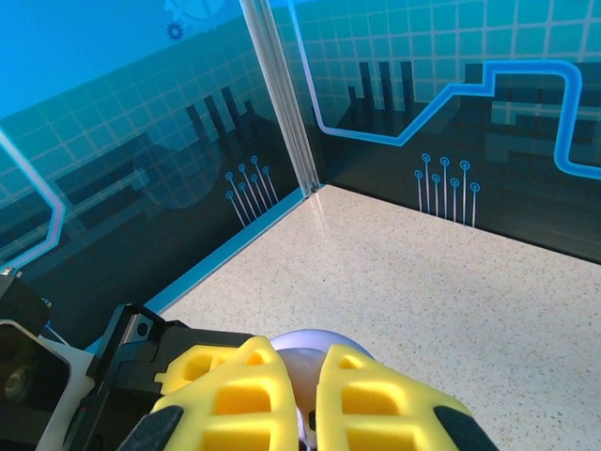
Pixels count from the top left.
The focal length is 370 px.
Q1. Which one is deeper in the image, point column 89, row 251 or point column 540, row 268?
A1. point column 89, row 251

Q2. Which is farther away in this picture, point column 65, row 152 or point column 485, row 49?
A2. point column 65, row 152

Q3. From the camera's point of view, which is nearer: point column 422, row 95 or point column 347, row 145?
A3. point column 422, row 95

